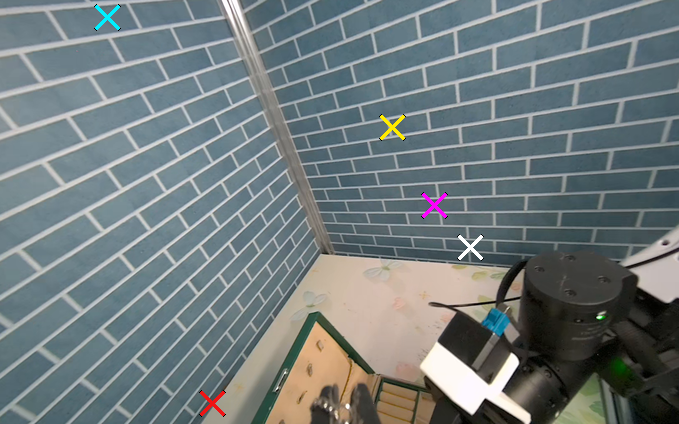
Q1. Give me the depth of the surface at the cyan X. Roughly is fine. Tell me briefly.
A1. Roughly 494 mm.

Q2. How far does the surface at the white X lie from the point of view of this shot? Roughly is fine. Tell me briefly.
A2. Around 758 mm.

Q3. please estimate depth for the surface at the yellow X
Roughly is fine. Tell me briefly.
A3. Maybe 677 mm.

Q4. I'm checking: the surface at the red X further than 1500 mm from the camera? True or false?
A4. false

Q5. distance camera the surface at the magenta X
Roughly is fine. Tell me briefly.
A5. Roughly 739 mm from the viewpoint.

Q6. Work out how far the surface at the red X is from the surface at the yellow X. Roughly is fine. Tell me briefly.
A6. About 745 mm, straight-line.

